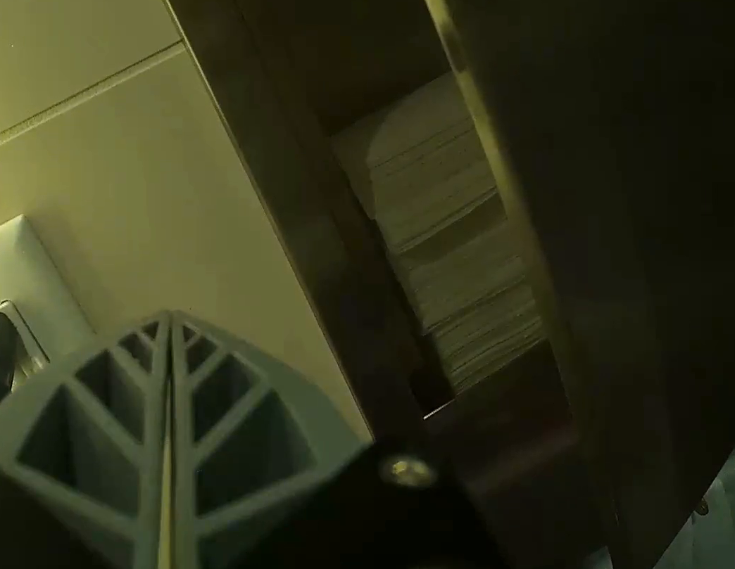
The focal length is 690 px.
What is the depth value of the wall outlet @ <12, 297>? about 0.243 m
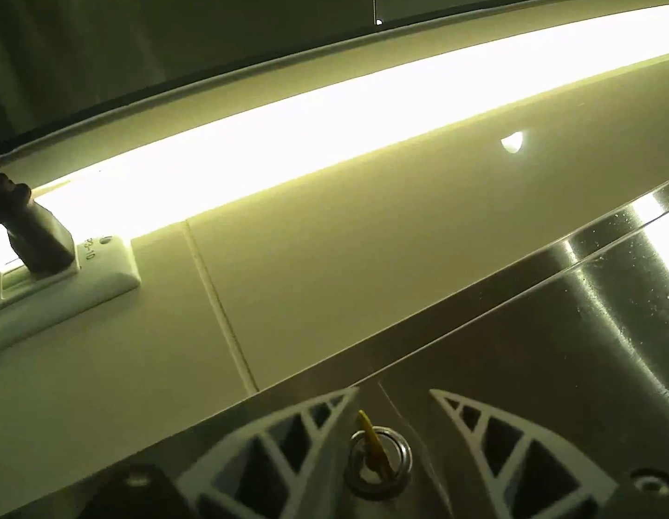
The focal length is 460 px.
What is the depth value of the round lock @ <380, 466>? about 0.134 m
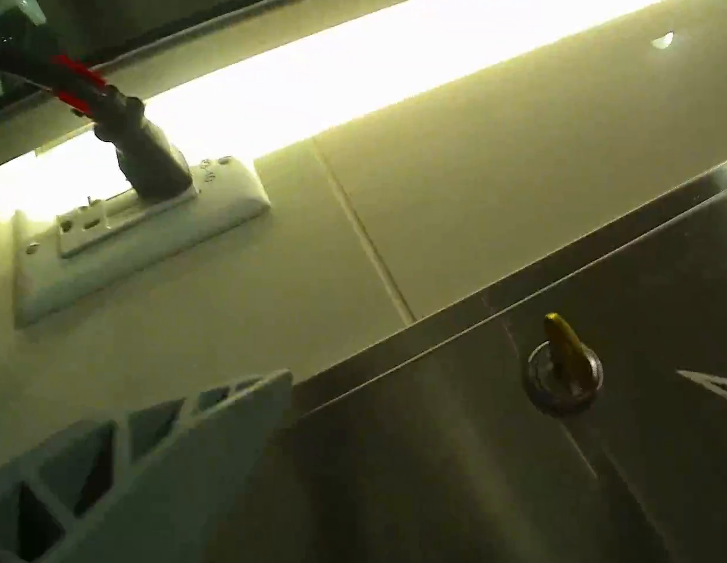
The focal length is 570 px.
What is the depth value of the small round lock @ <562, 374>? about 0.188 m
